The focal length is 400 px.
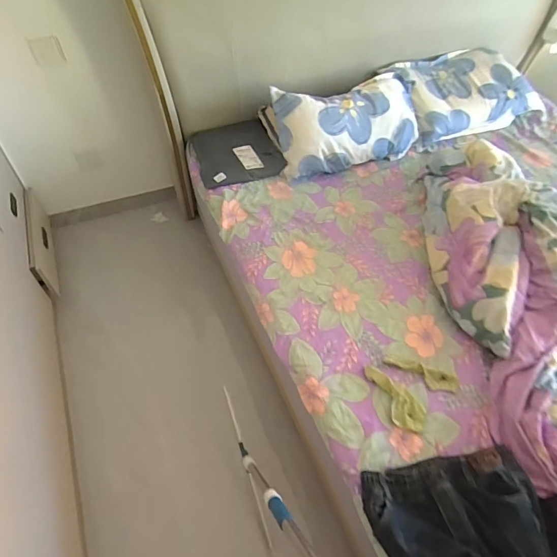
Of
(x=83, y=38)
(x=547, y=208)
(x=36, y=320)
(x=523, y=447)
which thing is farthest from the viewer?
(x=83, y=38)

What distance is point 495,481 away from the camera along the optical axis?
0.82 metres

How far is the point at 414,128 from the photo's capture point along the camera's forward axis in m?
1.63

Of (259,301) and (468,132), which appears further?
(468,132)

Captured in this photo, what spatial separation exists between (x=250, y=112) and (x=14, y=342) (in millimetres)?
1150

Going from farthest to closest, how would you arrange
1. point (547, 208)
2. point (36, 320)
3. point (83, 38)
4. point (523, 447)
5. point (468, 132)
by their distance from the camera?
point (468, 132) → point (83, 38) → point (36, 320) → point (547, 208) → point (523, 447)

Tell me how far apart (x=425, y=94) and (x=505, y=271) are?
926 millimetres

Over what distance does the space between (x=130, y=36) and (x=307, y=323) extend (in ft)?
4.38

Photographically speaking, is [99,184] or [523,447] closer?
[523,447]

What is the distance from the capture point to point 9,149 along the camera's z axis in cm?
161.0

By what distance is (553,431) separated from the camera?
2.812ft

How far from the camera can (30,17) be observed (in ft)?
4.55

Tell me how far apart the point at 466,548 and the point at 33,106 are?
1.95 m

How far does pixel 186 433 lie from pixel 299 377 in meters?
0.57

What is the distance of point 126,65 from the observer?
64.08 inches

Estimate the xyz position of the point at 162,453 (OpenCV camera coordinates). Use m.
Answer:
(-0.383, 0.579, 1.332)

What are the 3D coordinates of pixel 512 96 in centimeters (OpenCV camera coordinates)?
(101.1, -78.7, 173.6)

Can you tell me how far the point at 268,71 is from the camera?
1503 mm

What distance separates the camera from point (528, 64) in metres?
2.06

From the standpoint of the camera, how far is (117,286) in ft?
6.58

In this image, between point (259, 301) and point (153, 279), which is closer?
point (259, 301)

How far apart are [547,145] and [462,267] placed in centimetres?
106.0

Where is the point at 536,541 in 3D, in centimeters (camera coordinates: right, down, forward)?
(48.8, 49.8, 76.1)
